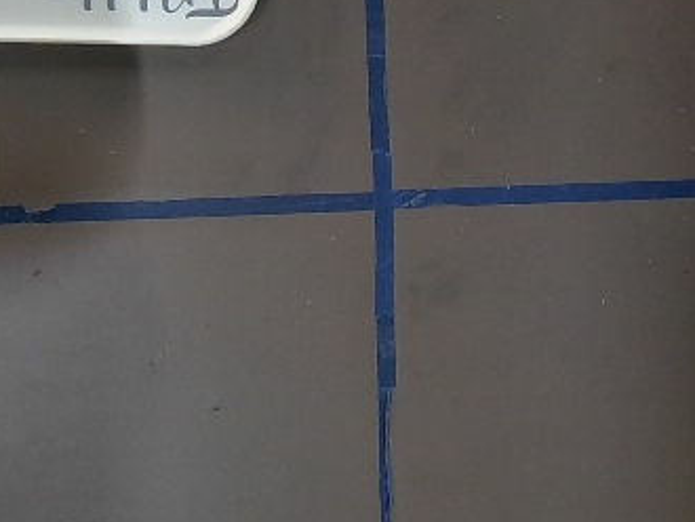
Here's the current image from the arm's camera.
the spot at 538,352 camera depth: 538 millimeters
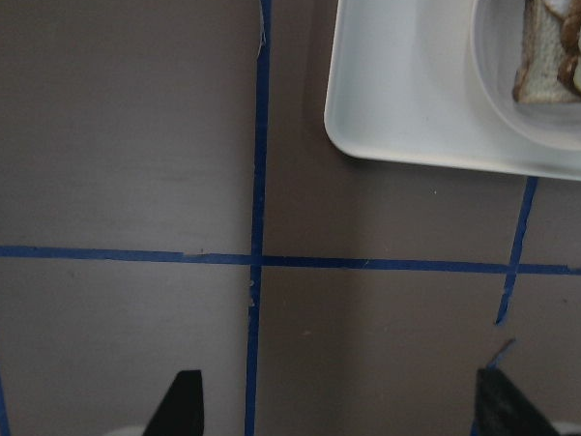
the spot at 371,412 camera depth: 458 millimeters
